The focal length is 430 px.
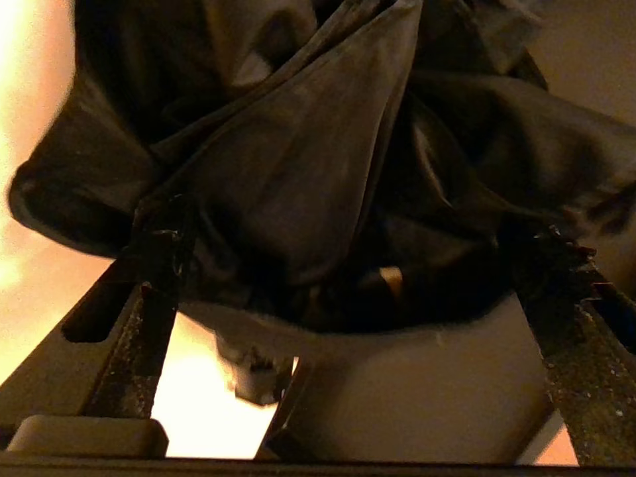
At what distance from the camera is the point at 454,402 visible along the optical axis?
0.445m

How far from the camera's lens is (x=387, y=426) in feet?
1.537

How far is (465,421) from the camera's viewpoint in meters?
0.445

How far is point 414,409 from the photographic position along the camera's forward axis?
45.5cm

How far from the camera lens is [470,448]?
44.6 cm
